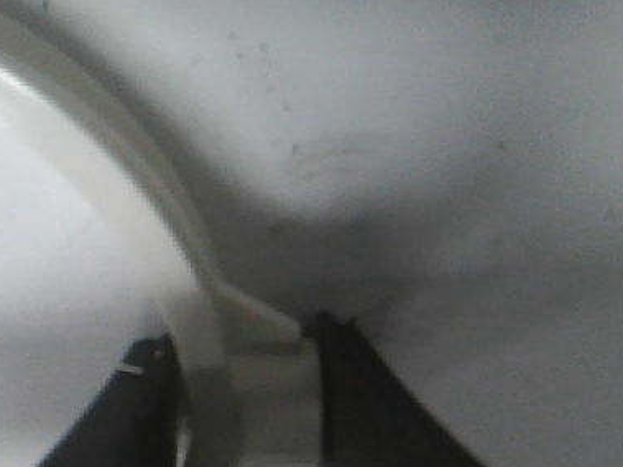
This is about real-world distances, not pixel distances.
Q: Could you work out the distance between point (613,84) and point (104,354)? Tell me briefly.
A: The estimated distance from point (104,354) to point (613,84) is 0.085 m.
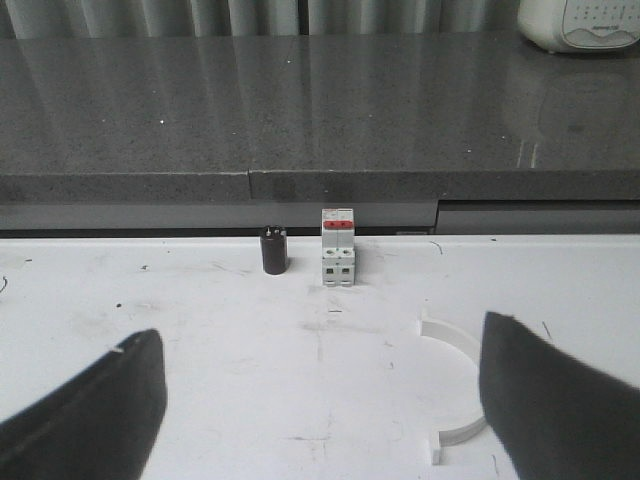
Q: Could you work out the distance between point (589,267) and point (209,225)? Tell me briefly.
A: The estimated distance from point (209,225) to point (589,267) is 0.453 m.
